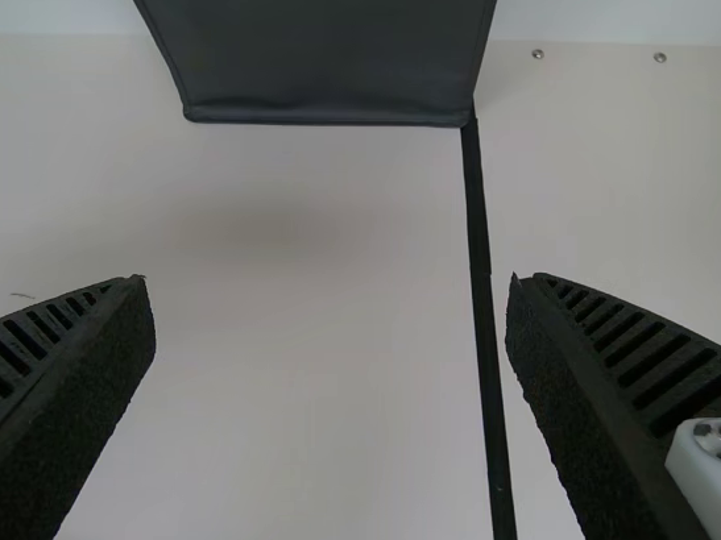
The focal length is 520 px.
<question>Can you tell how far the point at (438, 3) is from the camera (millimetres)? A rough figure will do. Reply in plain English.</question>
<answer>Somewhere near 399 millimeters.</answer>
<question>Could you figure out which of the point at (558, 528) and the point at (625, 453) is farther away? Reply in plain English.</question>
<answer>The point at (558, 528) is further away.</answer>
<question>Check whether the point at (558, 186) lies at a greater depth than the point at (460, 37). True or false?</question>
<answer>True</answer>
